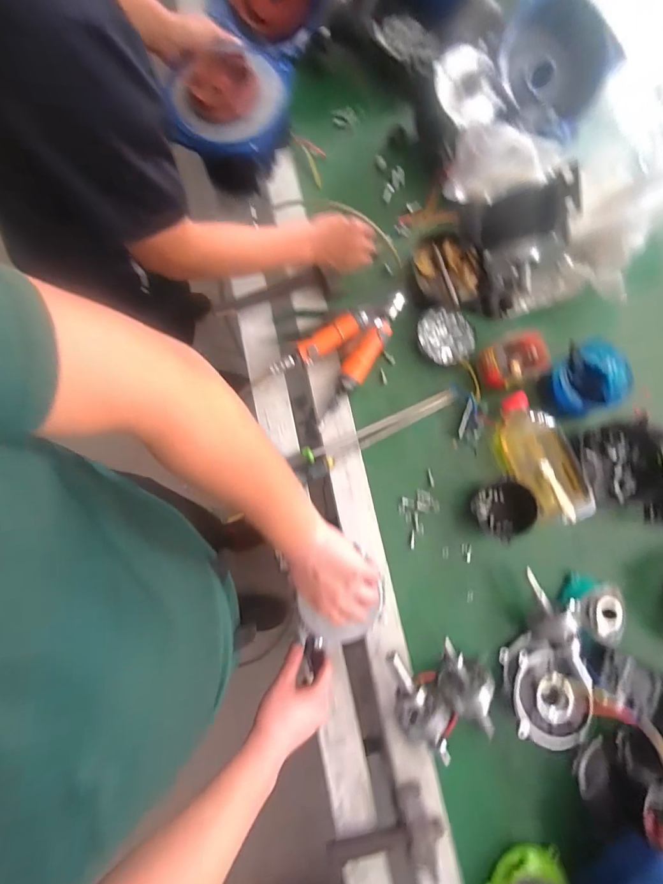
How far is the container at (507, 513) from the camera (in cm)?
69.1
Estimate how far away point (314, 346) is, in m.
0.730
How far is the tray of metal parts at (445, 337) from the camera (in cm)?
76.3
